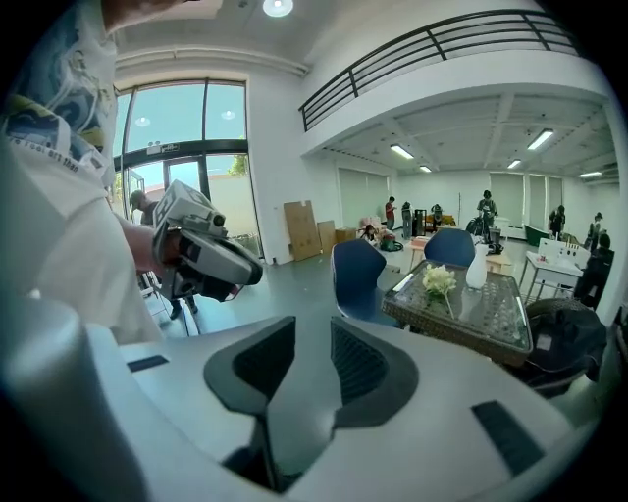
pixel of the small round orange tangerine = Not in frame
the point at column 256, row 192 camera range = 2.86 meters
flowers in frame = Yes
